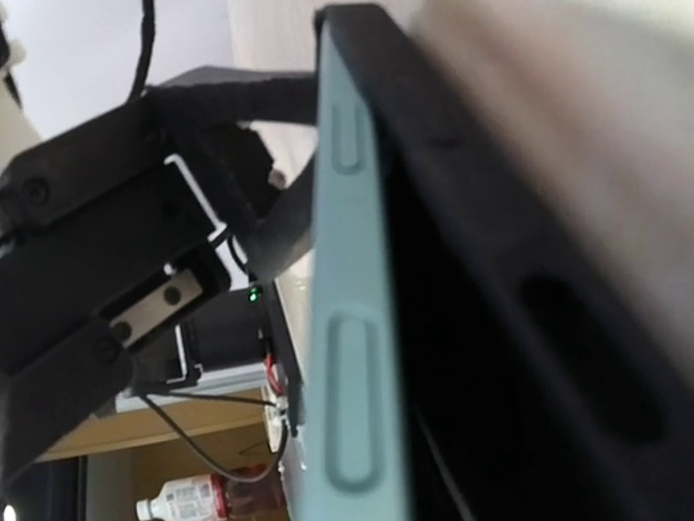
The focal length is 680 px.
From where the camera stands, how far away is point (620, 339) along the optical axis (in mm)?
61

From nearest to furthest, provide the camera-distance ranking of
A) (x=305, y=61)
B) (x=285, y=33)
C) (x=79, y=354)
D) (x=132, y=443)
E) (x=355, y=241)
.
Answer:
1. (x=355, y=241)
2. (x=79, y=354)
3. (x=305, y=61)
4. (x=285, y=33)
5. (x=132, y=443)

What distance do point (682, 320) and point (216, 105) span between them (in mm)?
141

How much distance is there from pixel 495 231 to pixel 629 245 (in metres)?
0.014

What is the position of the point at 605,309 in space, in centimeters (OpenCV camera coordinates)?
(2.5, 0.5, 6.4)

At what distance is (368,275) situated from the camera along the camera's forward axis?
6.5 cm

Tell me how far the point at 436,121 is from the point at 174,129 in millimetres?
126

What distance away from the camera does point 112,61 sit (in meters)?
0.639

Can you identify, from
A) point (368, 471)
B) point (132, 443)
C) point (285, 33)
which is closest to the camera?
point (368, 471)

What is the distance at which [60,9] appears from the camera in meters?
0.584

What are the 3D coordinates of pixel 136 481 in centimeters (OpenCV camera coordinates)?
(-180.1, 189.4, 550.0)

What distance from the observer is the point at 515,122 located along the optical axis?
88mm

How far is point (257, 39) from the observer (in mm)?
378

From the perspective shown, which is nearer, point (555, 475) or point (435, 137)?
point (555, 475)

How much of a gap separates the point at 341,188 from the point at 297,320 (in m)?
0.355

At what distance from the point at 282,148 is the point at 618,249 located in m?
0.284

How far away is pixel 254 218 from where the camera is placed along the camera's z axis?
195 mm

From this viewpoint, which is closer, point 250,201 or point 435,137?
point 435,137

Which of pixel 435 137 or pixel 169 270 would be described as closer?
pixel 435 137

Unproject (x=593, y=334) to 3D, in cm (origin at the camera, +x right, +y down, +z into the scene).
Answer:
(2.3, 0.7, 6.1)

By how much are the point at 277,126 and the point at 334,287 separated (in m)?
0.299

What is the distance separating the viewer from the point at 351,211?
0.073 metres

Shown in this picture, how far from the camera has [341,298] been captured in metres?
0.063
